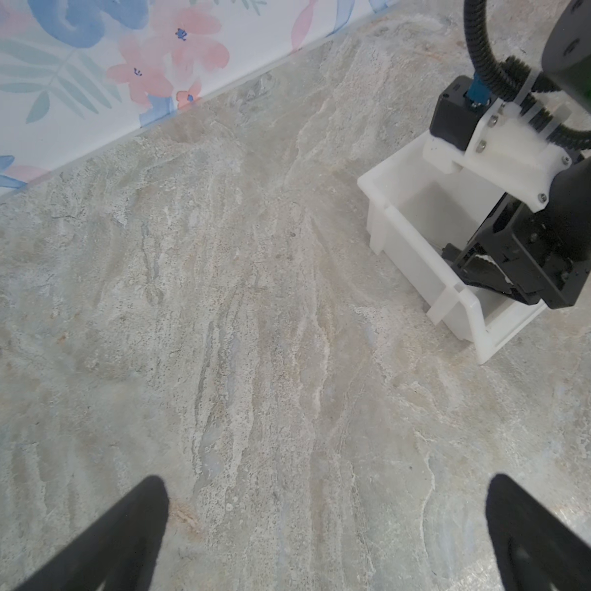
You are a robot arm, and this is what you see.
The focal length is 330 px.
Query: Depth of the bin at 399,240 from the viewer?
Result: 28.9cm
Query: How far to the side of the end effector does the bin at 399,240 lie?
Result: right by 6.2cm
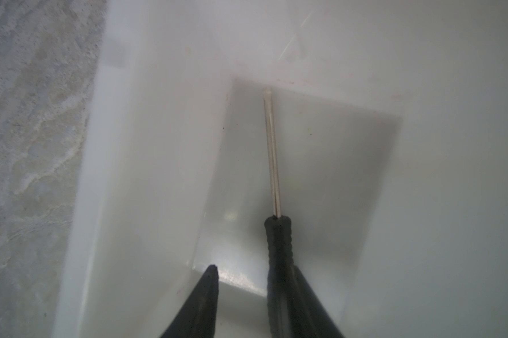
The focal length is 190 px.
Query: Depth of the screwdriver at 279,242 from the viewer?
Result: 10.4cm
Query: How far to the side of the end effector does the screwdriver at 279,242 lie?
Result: right by 1.0cm
